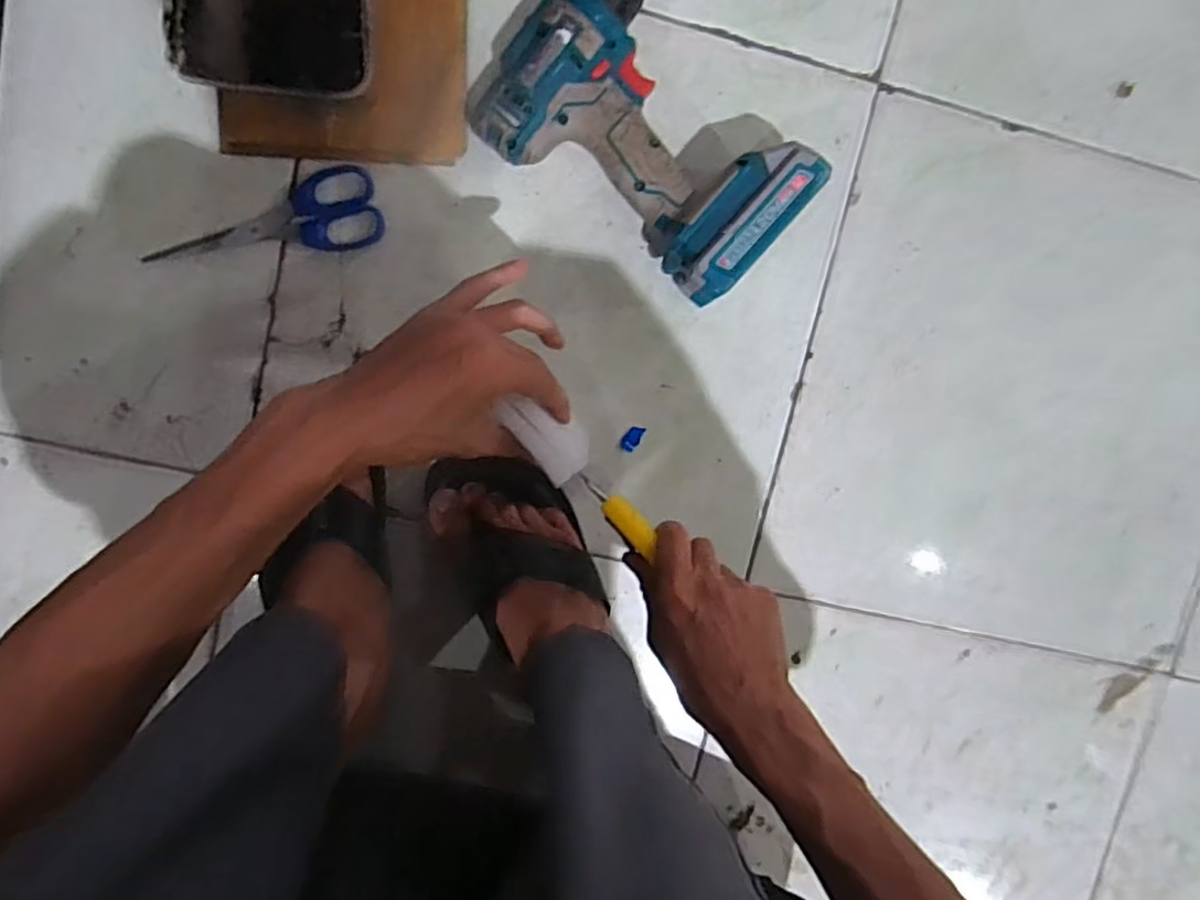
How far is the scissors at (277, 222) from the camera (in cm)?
47.8
